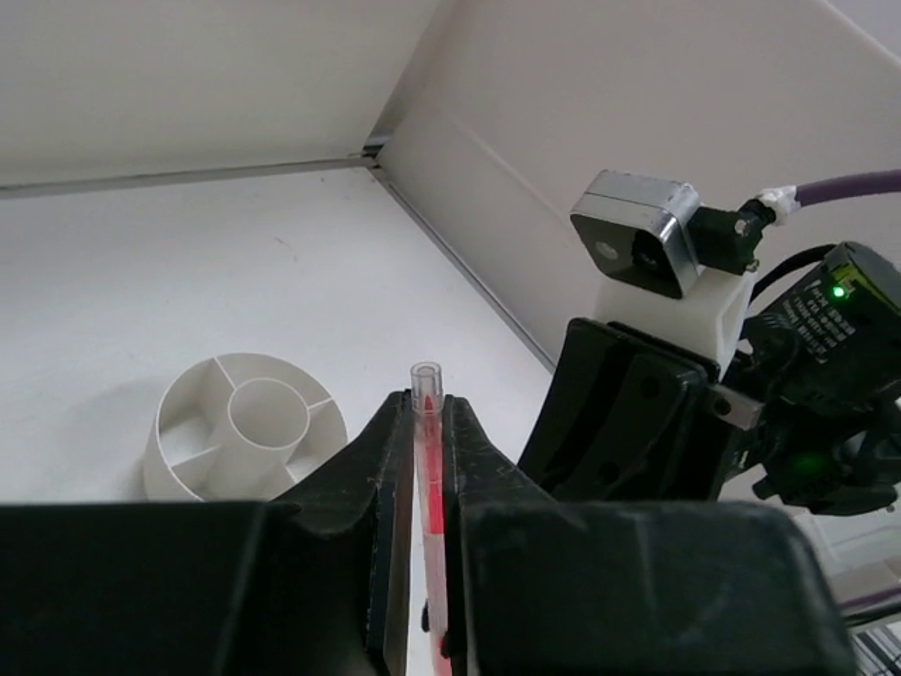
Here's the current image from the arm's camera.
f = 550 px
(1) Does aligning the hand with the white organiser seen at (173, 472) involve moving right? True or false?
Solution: false
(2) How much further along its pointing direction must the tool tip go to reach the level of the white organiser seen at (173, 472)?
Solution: The white organiser seen at (173, 472): 3.6 inches.
